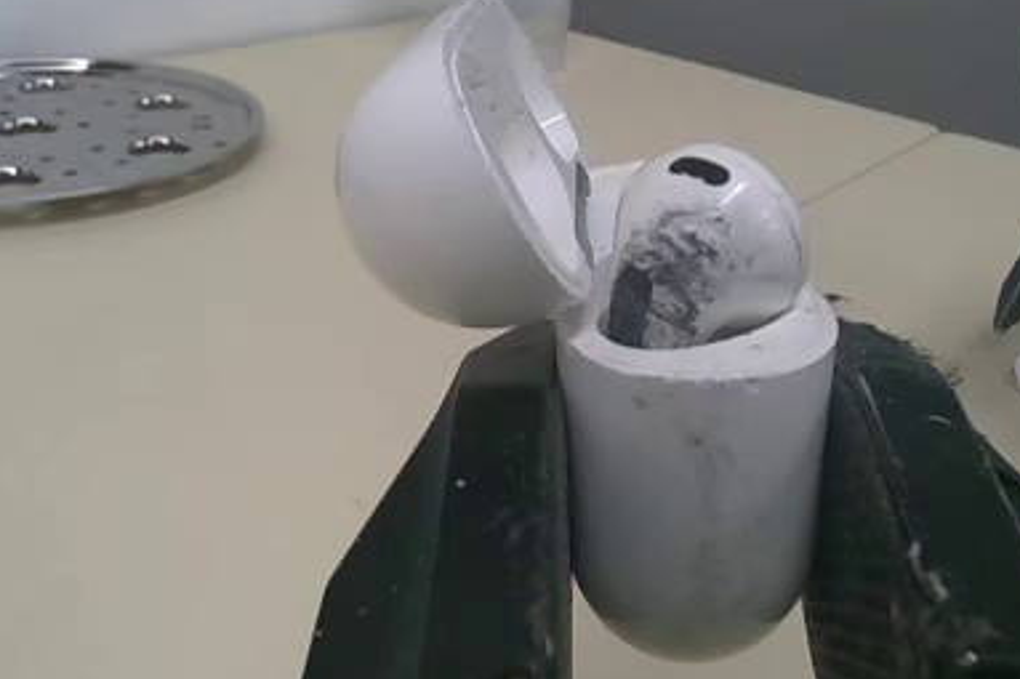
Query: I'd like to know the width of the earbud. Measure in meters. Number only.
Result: 0.014
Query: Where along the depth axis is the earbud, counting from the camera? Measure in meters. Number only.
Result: 0.073
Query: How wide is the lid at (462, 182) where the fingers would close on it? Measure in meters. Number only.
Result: 0.019
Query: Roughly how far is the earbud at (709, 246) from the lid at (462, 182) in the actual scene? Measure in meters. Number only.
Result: 0.018
